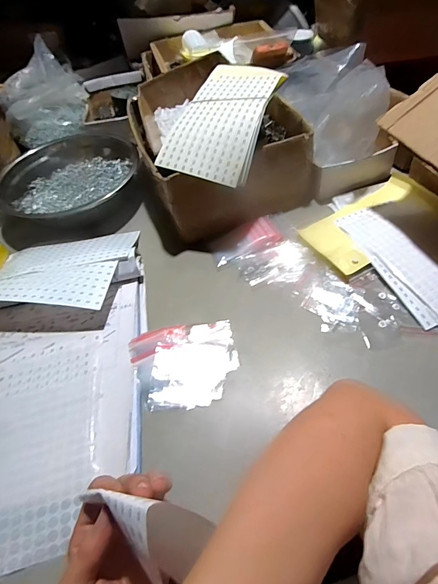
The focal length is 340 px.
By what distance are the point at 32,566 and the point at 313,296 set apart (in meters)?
0.42

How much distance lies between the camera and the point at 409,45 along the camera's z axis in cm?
52.9

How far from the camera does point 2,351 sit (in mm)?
507

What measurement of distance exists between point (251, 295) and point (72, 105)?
625 mm

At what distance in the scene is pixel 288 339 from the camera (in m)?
0.45

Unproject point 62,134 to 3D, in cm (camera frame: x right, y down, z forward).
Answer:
(-32.8, -34.1, 76.3)

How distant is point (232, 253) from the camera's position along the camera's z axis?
1.769 ft

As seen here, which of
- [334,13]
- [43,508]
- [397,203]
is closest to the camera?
[43,508]

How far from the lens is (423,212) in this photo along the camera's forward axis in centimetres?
52.6

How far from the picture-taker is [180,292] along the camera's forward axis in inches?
20.31

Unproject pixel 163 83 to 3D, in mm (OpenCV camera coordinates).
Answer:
(-101, -399, 651)

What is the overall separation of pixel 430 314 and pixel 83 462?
0.45m

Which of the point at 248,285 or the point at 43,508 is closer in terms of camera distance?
the point at 43,508

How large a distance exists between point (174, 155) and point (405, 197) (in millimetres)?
391

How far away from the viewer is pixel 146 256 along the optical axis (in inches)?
22.55

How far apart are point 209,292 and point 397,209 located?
1.148 feet

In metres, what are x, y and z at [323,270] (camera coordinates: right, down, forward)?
(0.159, -0.034, 0.493)

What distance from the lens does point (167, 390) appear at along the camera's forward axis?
42.8 cm

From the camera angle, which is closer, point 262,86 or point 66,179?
point 262,86

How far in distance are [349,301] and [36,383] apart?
423 mm

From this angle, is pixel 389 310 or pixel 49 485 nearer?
pixel 49 485

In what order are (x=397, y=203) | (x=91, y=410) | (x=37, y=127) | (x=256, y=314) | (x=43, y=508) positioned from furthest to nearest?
(x=37, y=127) → (x=397, y=203) → (x=256, y=314) → (x=91, y=410) → (x=43, y=508)

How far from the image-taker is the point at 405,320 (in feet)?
1.40
